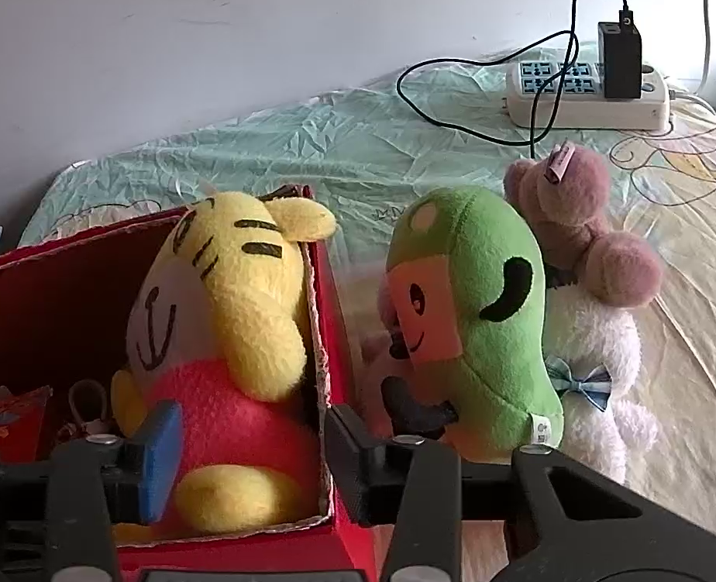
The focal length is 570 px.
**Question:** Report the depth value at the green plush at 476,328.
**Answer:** 238 mm

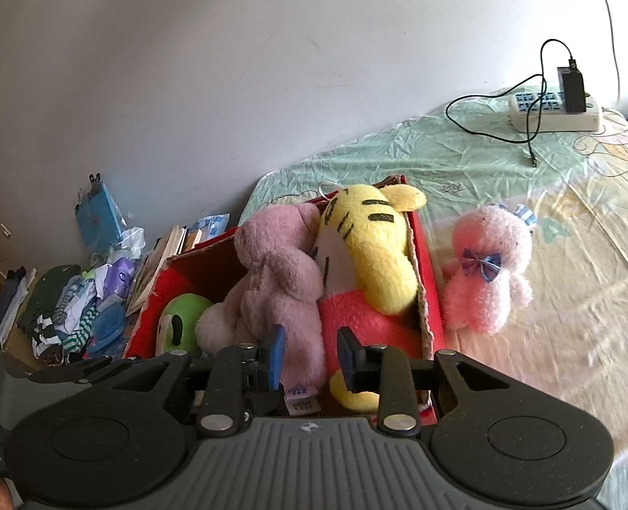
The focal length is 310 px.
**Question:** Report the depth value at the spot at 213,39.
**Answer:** 484 mm

